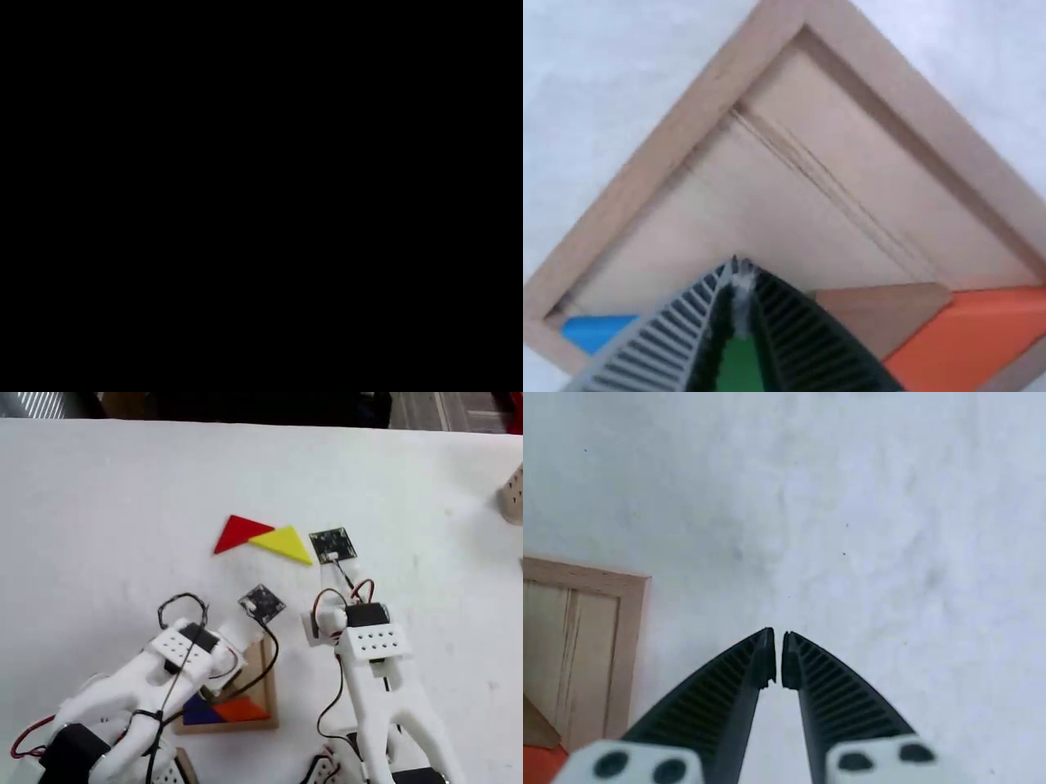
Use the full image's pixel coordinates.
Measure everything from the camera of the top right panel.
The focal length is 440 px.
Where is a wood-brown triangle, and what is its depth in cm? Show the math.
Position in the image: (880, 311)
Endpoints: (881, 286), (886, 357)
Apparent size = sqrt((886 - 881)^2 + (357 - 286)^2) = 71 px
Actual size ≈ 2.1 cm
Distance = focal length * actual size / apparent size = 440 * 2.1 / 71 = 13.0 cm
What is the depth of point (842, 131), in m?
0.111
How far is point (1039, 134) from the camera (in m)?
0.109
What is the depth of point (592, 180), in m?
0.116
